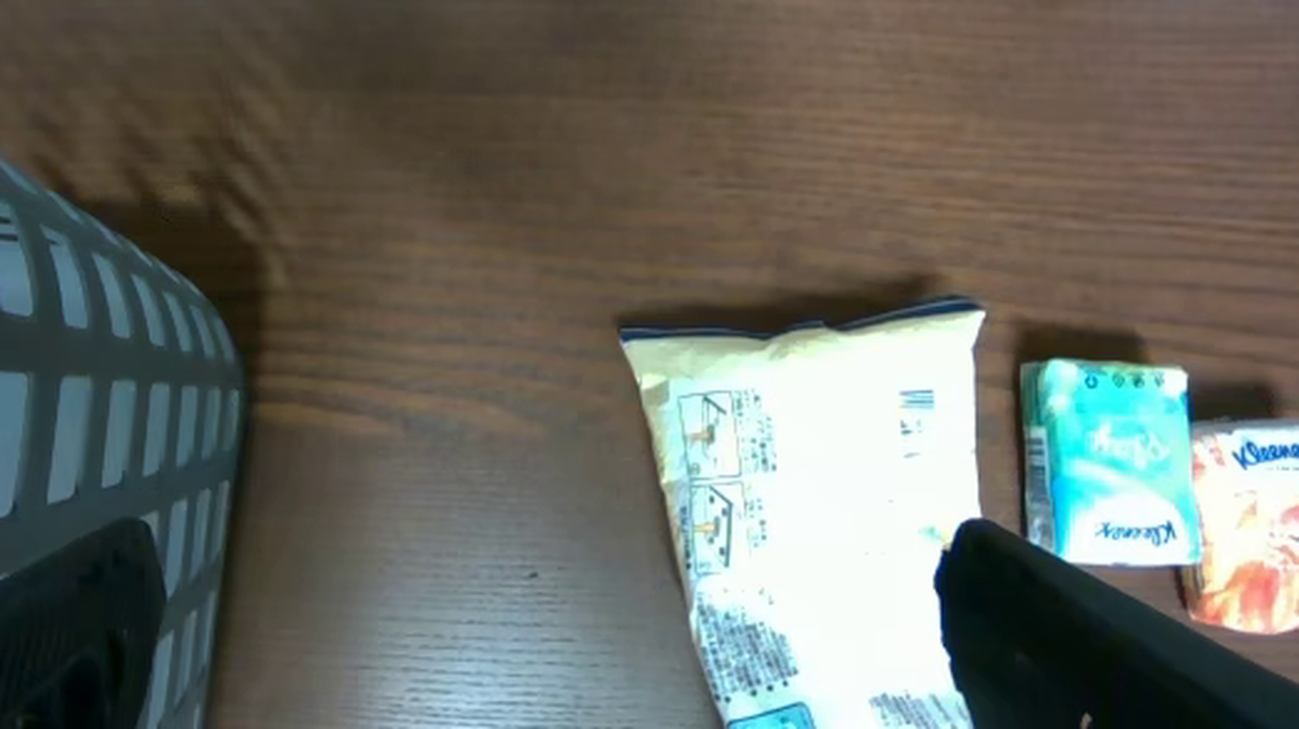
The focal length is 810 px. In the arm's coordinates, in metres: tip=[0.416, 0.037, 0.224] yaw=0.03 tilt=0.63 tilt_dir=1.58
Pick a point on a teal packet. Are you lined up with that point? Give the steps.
Teal packet: pixel (1111, 488)
Spot straight below the gripper: (529, 465)
Error right in the picture ~ 0.212 m
Error up in the picture ~ -0.004 m
Picture right, in the arm's axes = (cos(yaw), sin(yaw)) = (cos(0.03), sin(0.03)) = (1.000, 0.030)
Picture up, in the arm's axes = (-sin(yaw), cos(yaw)) = (-0.030, 1.000)
Move = error right * picture right + error up * picture up = 0.212 * (1.000, 0.030) + (-0.004) * (-0.030, 1.000) = (0.212, 0.002) m
Target = tip + move = (0.416, 0.037) + (0.212, 0.002) = (0.628, 0.039) m
Distance to move = sqrt(0.212**2 + 0.002**2) = 0.212 m
Lined up (within 0.02 m)? 0.212 >= 0.02, so no
